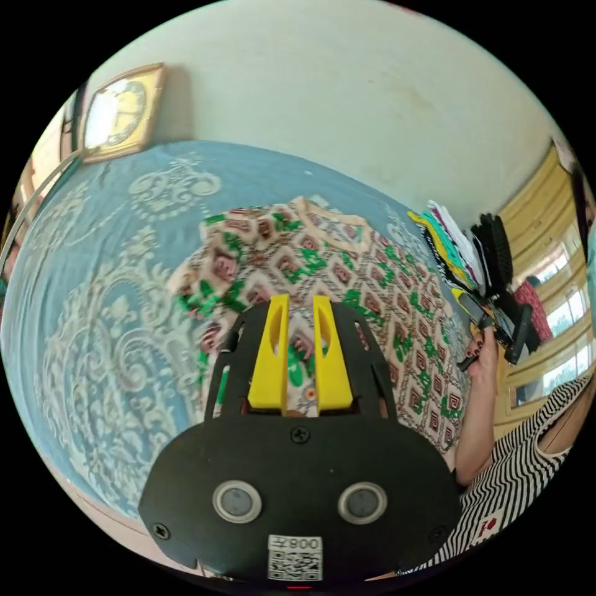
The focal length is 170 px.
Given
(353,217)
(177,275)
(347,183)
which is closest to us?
(177,275)

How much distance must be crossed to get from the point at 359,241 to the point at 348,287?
18.6 cm

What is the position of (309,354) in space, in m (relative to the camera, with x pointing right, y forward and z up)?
(0.014, 0.274, -0.081)

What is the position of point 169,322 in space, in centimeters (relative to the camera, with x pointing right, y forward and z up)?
(-19.6, 21.5, -2.7)

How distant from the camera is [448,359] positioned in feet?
1.355

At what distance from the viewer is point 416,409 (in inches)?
11.66

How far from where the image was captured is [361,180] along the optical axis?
73.5 centimetres

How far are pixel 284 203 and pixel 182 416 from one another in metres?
0.495

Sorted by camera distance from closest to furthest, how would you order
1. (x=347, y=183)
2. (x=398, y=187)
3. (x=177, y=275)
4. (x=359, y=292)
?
(x=177, y=275) → (x=359, y=292) → (x=347, y=183) → (x=398, y=187)

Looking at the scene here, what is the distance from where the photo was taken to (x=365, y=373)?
2.82 inches

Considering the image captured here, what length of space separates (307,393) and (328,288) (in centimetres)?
20.0

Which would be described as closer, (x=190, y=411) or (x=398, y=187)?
(x=190, y=411)

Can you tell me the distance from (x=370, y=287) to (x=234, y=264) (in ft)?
0.996

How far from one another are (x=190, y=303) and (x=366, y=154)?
3.043 ft

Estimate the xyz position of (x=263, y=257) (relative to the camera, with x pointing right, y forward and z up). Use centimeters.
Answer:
(-7.0, 31.9, 8.8)

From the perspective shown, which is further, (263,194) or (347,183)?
(347,183)

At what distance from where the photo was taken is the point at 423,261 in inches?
24.33

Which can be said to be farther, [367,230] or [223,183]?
[367,230]

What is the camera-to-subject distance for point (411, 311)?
42.4cm

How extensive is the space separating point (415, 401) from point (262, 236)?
1.600 ft

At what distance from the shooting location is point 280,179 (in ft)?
1.521

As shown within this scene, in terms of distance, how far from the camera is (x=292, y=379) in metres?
0.247

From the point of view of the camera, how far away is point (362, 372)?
0.072 meters
